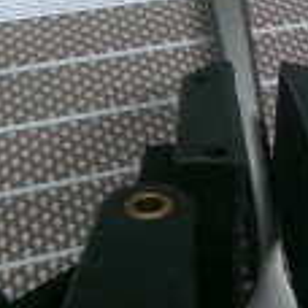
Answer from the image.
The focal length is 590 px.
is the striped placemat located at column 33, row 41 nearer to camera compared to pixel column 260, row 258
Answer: No.
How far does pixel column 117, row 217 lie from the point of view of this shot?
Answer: 7.0 cm.
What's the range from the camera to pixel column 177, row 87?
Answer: 12.0 cm.
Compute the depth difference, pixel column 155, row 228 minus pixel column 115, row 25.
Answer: -5.7 cm.
